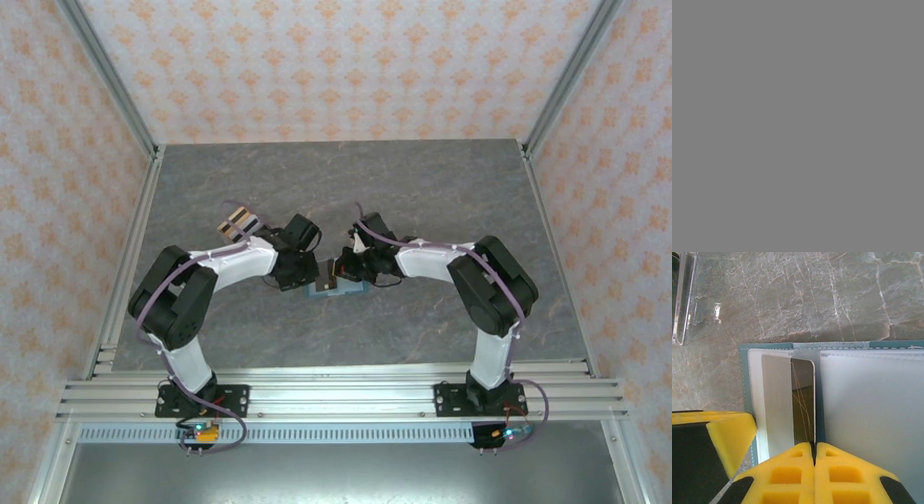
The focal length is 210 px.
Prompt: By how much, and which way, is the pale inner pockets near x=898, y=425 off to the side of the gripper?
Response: Around 3.0 cm right.

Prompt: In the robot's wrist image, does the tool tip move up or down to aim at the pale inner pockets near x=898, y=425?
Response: Should be up.

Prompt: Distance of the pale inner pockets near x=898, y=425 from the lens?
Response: 7.6 cm, roughly.

